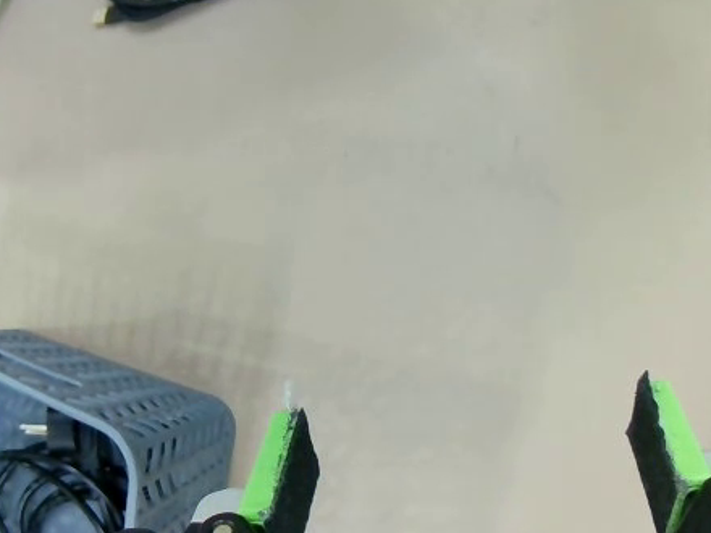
- What's the distance to the spot at x=550, y=54 from the camera position in cm? Number only.
= 32.0
- What's the distance to the spot at x=414, y=49 from the camera position in cm? Number only.
= 33.7
- What's the distance to the spot at x=558, y=33 from the camera position in cm? Number only.
= 32.0
